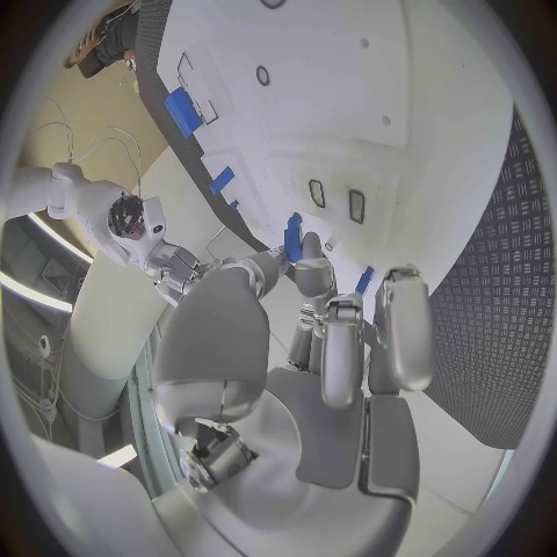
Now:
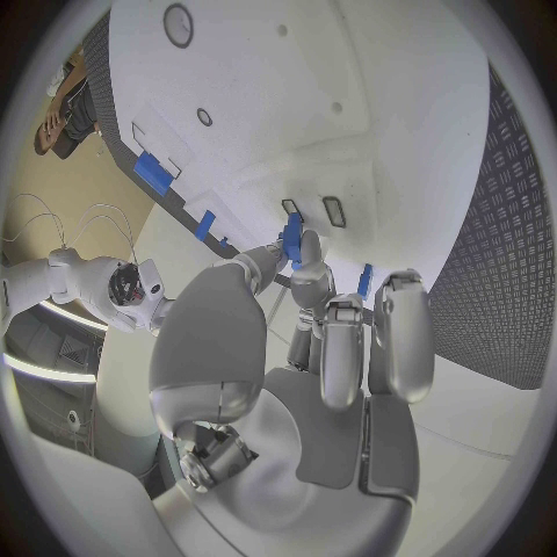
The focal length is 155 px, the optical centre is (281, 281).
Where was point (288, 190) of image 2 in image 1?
[319, 172]
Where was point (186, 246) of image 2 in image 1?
[188, 202]
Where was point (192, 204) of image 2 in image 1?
[212, 157]
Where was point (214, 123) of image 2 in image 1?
[270, 84]
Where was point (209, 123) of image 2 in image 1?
[265, 83]
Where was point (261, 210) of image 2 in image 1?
[285, 183]
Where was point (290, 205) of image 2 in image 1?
[317, 187]
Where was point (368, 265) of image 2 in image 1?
[370, 268]
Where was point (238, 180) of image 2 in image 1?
[271, 147]
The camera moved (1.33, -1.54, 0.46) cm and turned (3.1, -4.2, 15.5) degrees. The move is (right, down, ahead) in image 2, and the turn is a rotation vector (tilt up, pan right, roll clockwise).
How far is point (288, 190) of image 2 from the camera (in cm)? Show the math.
In image 1: (319, 172)
Lens distortion: too large to triangulate
Depth by eye ~ 10.1 cm
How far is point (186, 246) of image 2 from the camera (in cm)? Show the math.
In image 1: (188, 202)
Lens distortion: too large to triangulate
Depth by eye ~ 128.3 cm
